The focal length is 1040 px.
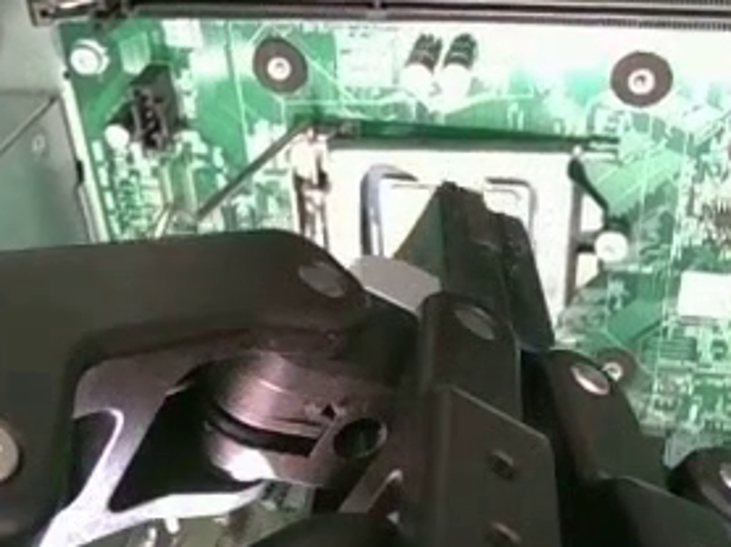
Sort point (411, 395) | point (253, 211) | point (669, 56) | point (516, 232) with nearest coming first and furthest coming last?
point (411, 395)
point (516, 232)
point (669, 56)
point (253, 211)

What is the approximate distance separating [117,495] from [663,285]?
0.539 feet

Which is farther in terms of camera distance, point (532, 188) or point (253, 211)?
point (253, 211)

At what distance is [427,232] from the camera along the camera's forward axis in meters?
0.15

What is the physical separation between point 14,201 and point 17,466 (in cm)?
17.4

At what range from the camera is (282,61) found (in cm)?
22.6

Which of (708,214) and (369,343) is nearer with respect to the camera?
(369,343)

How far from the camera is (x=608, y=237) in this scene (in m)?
0.23

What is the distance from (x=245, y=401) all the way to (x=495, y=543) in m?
0.04

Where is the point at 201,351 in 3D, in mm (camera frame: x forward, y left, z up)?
(100, 16, -8)

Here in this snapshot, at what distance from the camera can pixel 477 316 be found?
124 millimetres

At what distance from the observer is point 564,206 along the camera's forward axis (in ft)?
0.74

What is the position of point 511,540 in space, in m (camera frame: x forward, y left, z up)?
(0.083, -0.012, -0.022)

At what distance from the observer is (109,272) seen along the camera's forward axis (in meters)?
0.10

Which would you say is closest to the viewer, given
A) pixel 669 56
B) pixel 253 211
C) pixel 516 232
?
pixel 516 232

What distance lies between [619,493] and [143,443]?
4.8 centimetres

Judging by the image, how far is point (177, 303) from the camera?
100 mm

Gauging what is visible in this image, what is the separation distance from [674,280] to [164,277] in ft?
0.52

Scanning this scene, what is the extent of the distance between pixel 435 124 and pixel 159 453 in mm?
134

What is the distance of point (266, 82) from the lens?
9.03 inches

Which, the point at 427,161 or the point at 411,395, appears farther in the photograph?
the point at 427,161

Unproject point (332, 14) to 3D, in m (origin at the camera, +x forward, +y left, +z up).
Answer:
(0.211, 0.006, 0.052)

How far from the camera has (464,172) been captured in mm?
225
